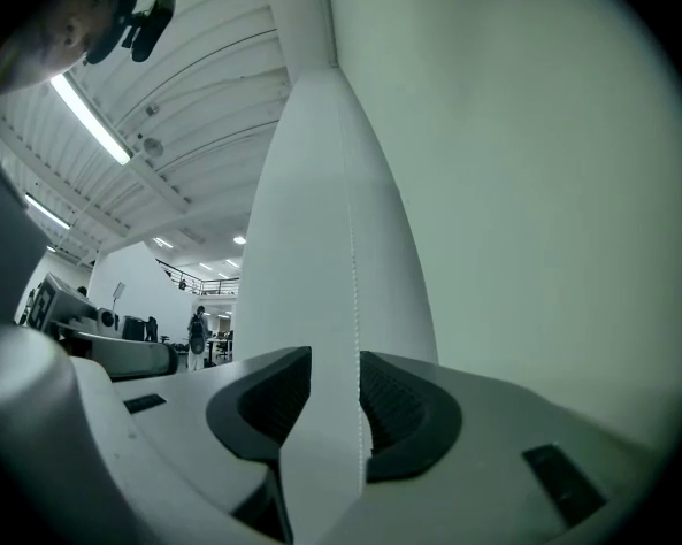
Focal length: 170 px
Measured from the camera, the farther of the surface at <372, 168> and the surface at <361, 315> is the surface at <372, 168>.
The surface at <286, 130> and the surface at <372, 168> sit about 26 centimetres from each other.
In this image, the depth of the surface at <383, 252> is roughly 20 centimetres.
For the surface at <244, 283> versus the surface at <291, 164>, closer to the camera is the surface at <244, 283>.
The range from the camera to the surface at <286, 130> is 33 centimetres.
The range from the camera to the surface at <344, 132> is 30 centimetres.
